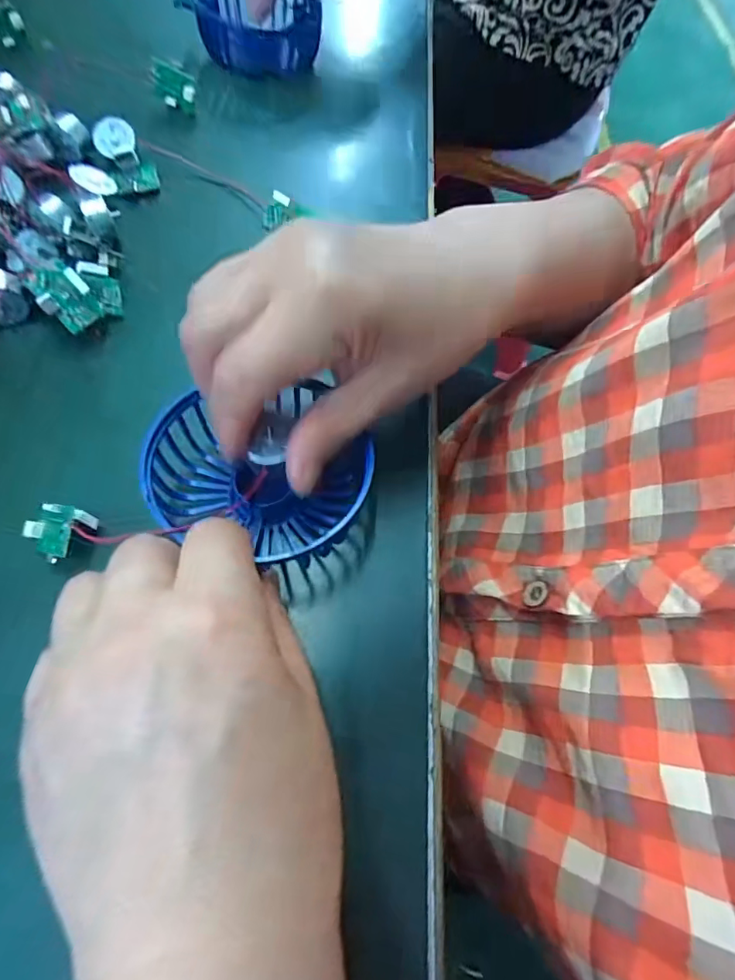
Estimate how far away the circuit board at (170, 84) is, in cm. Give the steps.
Endpoints: (155, 60), (193, 114)
Physical span ~ 4.5 cm
Apparent span = sqrt((193 - 155)**2 + (114 - 60)**2) = 66 px
Focal length ~ 500 px
Distance = focal length * physical span / apparent span = 500 * 4.5 / 66 = 34.1 cm
